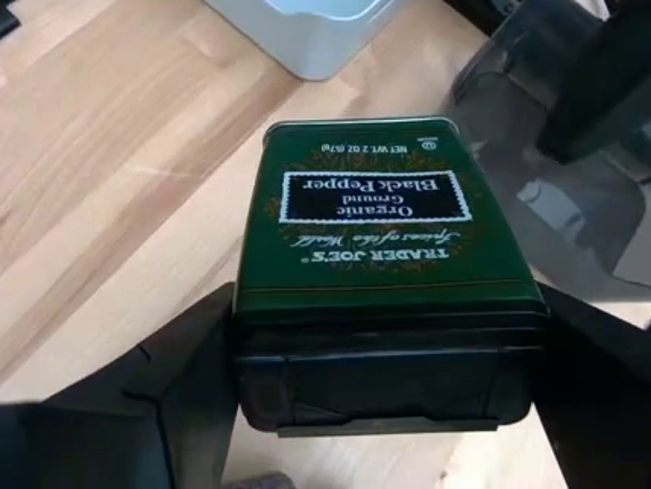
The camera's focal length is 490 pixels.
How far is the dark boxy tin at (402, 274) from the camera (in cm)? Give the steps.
Real size ~ 5.5 cm
Opposite edges: (239, 280), (528, 271)
Size in the image = sqrt((528 - 239)**2 + (280 - 271)**2) = 289 px
Depth = focal length * real size / size in the image = 490 * 5.5 / 289 = 9.3 cm
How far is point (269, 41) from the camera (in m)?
0.344
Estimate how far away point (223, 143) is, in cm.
33.5
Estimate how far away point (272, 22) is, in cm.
32.1
